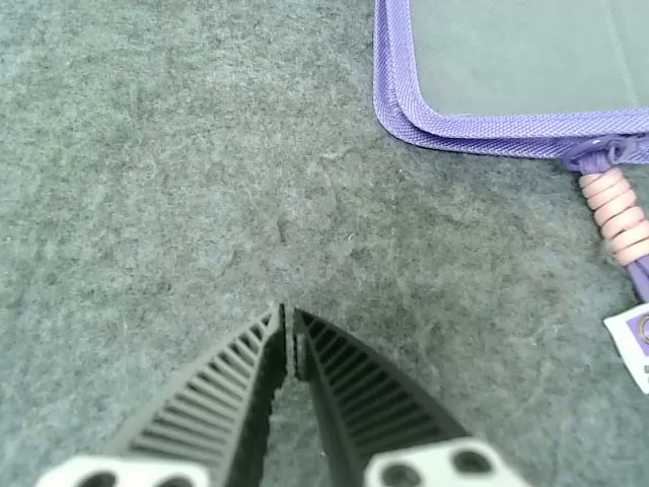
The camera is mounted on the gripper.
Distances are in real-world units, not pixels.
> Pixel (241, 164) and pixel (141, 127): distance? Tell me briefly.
As the crow flies, pixel (241, 164) to pixel (141, 127) is 4.2 centimetres.
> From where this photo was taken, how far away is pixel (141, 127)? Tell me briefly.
Measured from the camera, pixel (141, 127) is 18.1 centimetres away.
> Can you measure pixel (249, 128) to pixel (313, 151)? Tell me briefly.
Pixel (249, 128) and pixel (313, 151) are 2.8 centimetres apart.
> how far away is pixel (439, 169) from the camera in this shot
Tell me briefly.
Looking through the camera, pixel (439, 169) is about 19.1 centimetres away.
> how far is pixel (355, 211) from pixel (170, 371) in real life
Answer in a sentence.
The vector from pixel (170, 371) to pixel (355, 211) has a length of 8.8 centimetres.
